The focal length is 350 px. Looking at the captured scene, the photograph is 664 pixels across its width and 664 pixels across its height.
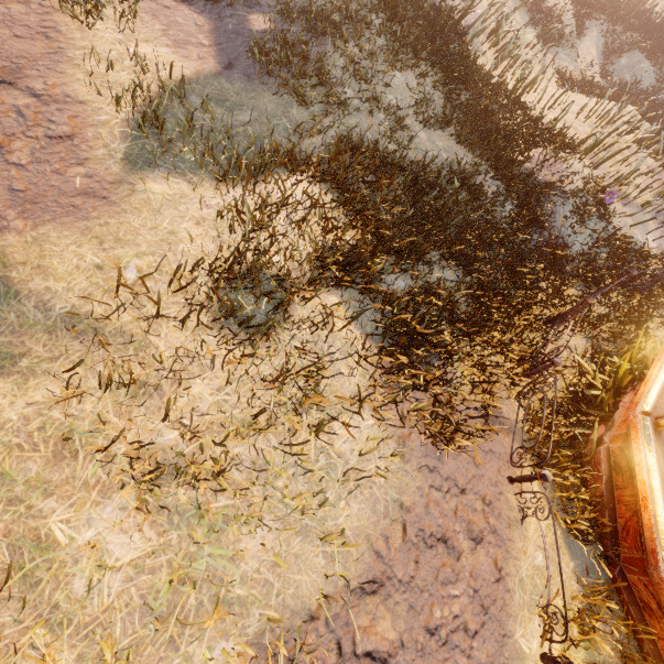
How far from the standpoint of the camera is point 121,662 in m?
2.77

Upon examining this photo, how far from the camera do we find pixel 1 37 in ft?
16.9

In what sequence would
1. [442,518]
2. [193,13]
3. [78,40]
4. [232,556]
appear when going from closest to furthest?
[232,556], [442,518], [78,40], [193,13]

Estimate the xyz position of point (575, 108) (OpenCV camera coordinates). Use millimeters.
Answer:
(8458, -7772, 11972)

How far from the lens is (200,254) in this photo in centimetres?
449

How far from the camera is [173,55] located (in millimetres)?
6064

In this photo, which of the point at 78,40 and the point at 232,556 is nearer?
the point at 232,556

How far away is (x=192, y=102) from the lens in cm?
568

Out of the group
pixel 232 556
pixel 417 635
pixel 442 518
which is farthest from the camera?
pixel 442 518

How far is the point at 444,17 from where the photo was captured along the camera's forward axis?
10.00 m

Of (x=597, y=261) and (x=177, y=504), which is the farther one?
(x=597, y=261)

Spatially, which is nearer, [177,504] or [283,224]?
[177,504]

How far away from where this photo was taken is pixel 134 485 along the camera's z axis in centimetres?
326

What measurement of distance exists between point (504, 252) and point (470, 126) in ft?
12.8

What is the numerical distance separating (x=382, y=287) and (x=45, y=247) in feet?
13.4

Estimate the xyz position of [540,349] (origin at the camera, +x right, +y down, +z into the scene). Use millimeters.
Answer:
(4147, 343, 6972)

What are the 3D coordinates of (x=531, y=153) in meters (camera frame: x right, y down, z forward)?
(5.47, -4.90, 9.49)

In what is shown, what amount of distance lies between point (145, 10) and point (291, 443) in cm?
808

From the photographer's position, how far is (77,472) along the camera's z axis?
10.4 ft

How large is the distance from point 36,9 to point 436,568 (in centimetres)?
1001

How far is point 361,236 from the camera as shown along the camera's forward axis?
17.8 ft

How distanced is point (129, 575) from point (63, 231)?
144 inches

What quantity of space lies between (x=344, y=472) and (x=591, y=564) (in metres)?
4.31
